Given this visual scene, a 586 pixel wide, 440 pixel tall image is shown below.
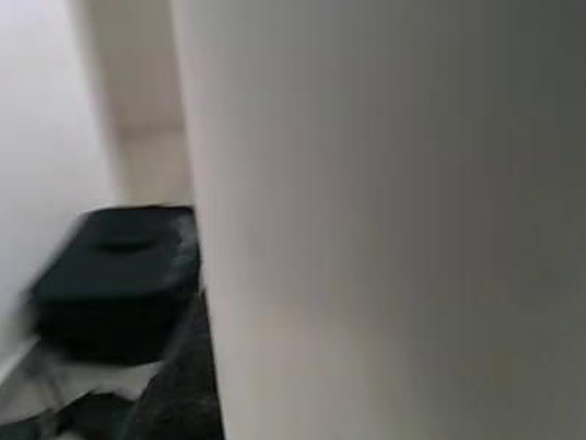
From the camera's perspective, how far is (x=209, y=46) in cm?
5.8

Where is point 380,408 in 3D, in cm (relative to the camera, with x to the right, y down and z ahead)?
(1.0, 2.1, 6.3)

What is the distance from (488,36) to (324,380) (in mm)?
38

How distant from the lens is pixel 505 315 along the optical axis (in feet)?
0.180

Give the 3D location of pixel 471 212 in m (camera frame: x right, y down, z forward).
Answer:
(0.016, -0.001, 0.052)

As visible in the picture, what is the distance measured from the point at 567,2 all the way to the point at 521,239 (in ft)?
0.065

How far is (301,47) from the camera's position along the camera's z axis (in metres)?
0.053

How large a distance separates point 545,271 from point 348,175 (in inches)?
0.79

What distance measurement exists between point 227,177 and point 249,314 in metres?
0.016

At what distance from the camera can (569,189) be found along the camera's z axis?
50mm

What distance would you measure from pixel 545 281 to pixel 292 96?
29 millimetres

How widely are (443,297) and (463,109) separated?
1.8 centimetres

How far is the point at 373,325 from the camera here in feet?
0.195

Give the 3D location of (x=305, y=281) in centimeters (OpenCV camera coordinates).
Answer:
(0.1, 0.6, 6.1)

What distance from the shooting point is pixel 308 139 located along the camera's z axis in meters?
0.055

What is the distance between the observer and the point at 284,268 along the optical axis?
6.1cm

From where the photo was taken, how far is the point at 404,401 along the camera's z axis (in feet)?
0.202

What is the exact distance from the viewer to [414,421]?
0.204ft
